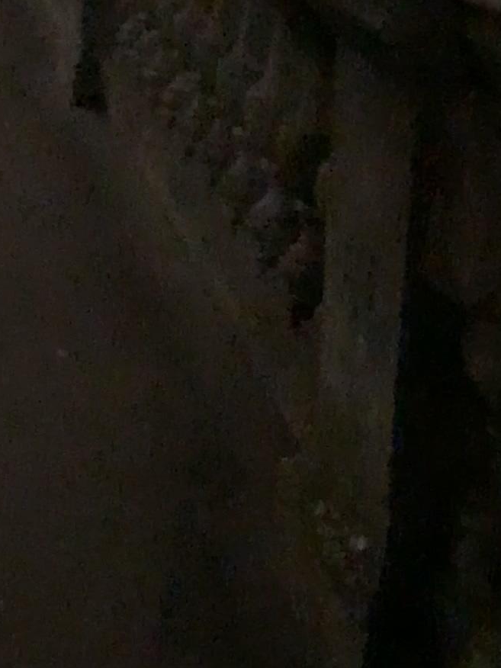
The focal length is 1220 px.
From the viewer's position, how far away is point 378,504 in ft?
6.25

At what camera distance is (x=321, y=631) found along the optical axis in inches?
78.1

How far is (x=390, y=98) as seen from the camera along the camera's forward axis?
1613mm

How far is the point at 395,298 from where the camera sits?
1.71m

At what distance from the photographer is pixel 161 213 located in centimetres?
360

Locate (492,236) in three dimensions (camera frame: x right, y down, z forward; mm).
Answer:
(325, -132, 1669)

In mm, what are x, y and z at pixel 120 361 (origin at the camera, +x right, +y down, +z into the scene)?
(-303, 65, 2838)

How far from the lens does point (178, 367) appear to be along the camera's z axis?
2814mm

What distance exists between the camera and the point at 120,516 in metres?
2.30

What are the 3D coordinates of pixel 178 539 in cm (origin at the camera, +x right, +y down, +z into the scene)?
(-13, 38, 224)

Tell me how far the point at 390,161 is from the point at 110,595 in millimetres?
922

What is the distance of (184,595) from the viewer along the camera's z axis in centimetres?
210

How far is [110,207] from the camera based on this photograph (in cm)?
369
